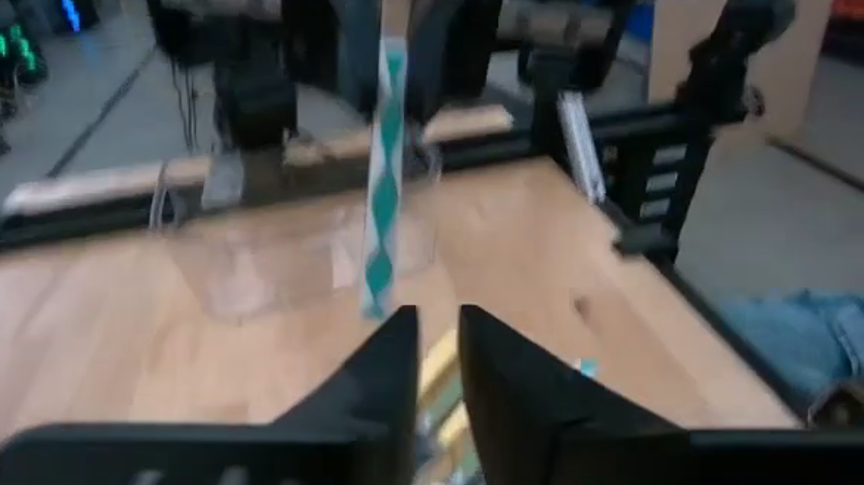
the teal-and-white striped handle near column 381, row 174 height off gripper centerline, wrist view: up by 3 centimetres
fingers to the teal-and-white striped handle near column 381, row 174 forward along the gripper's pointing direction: 2 centimetres
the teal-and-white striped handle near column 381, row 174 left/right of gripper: left
